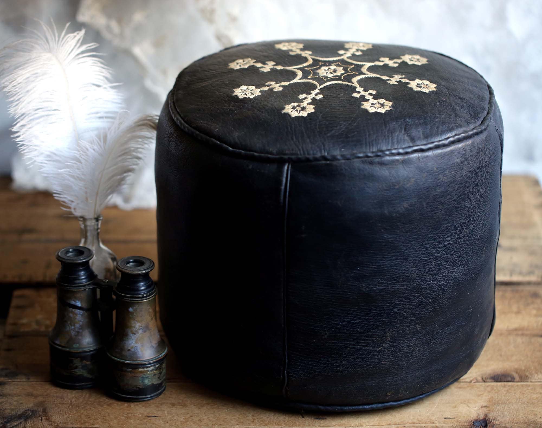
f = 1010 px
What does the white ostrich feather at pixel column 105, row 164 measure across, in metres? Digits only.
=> 0.072
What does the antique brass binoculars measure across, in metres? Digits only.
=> 0.121
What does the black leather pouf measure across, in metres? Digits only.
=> 0.376
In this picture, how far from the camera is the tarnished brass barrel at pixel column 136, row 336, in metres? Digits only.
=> 1.085
